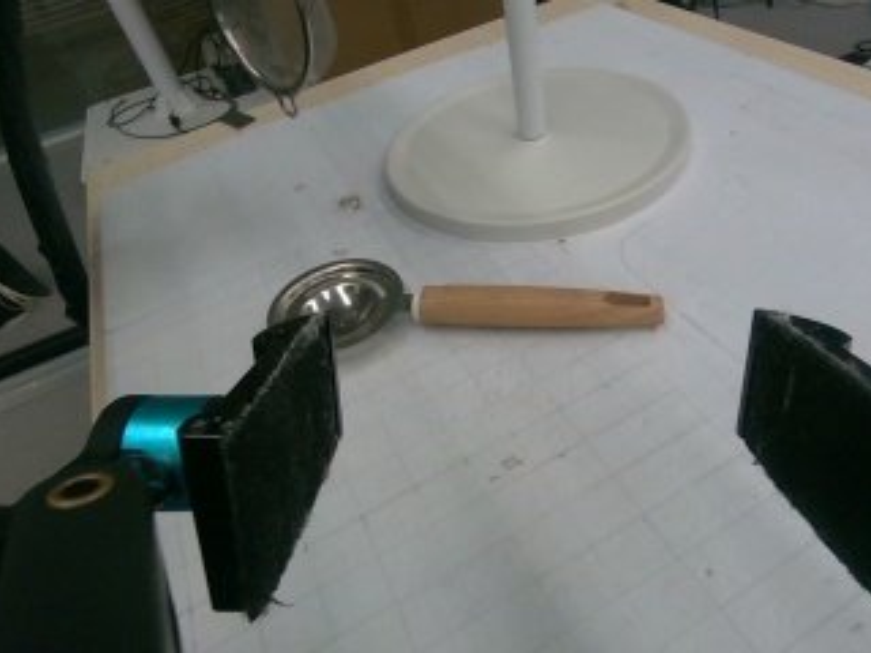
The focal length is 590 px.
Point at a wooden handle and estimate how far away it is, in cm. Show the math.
Position in the image: (521, 306)
Edge pixels: (415, 307), (662, 307)
Size in pixels = 662 − 415 = 247 px
Real size ≈ 12.0 cm
Distance = focal length × real size ÷ size in pixels = 590 × 12.0 ÷ 247 = 28.7 cm
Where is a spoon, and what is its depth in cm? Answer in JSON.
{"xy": [349, 289], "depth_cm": 32.7}
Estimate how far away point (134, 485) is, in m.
0.059
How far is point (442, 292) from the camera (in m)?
0.297
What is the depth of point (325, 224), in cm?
39.6
